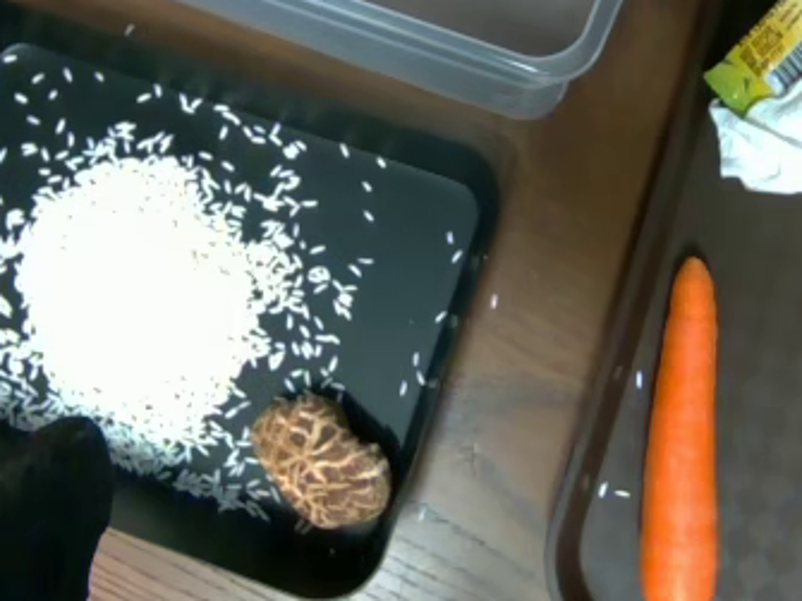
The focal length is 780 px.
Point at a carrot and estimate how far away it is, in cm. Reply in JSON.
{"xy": [681, 544], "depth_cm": 29.9}
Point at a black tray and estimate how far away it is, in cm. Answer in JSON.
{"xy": [319, 566], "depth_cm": 32.1}
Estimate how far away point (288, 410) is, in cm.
32.1
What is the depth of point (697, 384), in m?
0.32
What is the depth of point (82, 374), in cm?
34.3
